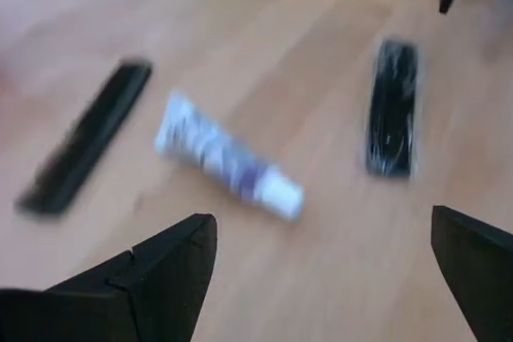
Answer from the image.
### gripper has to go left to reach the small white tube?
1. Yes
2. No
1

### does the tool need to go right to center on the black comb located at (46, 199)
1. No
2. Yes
1

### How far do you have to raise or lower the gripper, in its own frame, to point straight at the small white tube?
up: 0.3 cm

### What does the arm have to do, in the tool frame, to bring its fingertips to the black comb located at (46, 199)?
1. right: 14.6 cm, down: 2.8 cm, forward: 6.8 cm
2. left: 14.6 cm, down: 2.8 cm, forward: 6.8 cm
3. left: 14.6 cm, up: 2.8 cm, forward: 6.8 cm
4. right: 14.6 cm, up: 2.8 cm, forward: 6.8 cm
2

